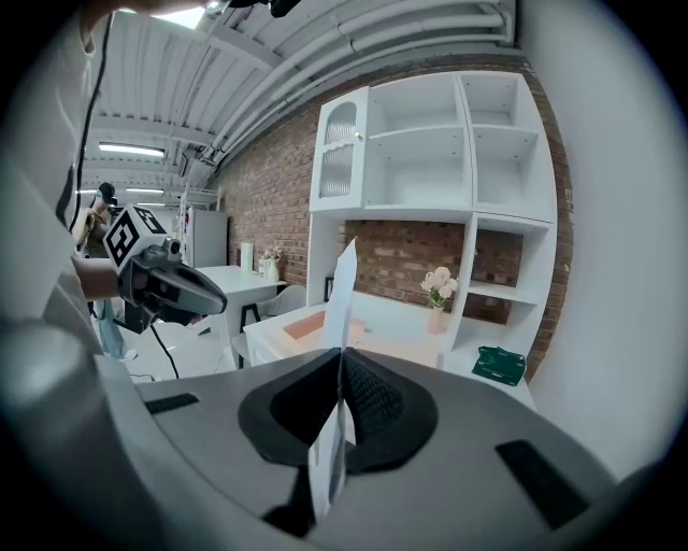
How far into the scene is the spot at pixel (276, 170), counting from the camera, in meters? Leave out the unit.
1.47
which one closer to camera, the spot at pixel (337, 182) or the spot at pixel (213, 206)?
spot at pixel (337, 182)
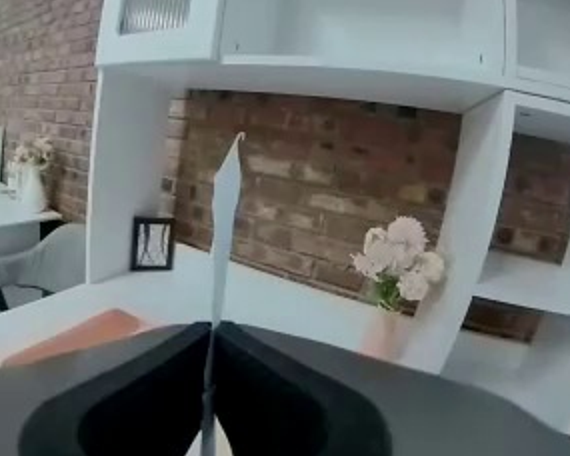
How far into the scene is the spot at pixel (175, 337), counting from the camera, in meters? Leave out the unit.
0.10
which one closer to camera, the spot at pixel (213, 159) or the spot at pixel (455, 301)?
spot at pixel (455, 301)
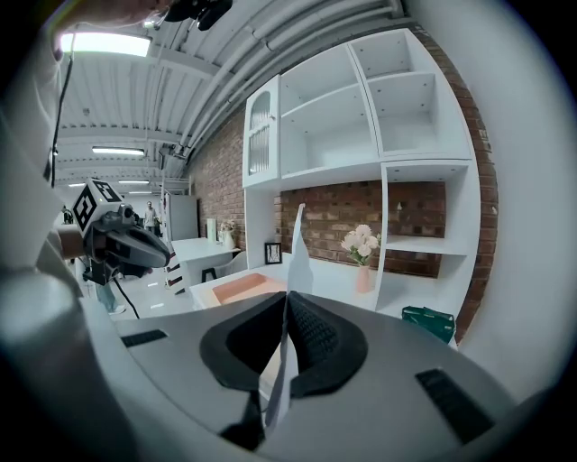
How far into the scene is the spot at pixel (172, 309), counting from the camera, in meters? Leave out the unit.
1.24
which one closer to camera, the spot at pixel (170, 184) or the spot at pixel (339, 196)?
spot at pixel (339, 196)
